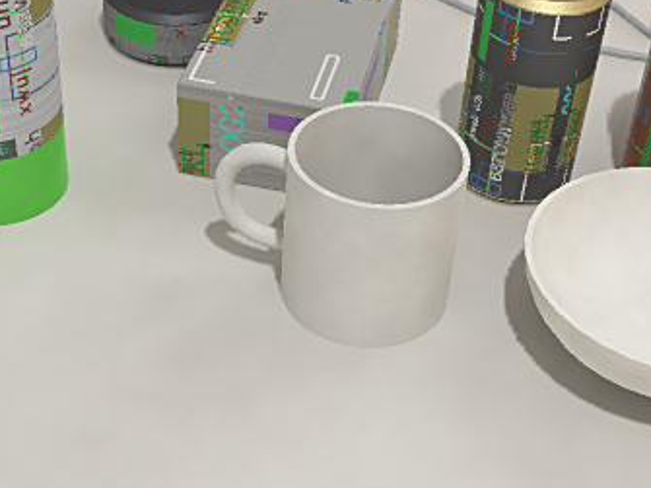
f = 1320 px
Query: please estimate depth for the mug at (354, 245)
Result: Roughly 58.4 cm.
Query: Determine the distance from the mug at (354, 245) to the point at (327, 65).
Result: Roughly 15.4 cm.
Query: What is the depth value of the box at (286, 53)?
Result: Roughly 71.1 cm.
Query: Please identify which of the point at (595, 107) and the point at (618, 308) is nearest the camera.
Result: The point at (618, 308).
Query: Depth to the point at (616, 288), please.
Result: Roughly 66.0 cm.
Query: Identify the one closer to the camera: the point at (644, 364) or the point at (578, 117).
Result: The point at (644, 364).
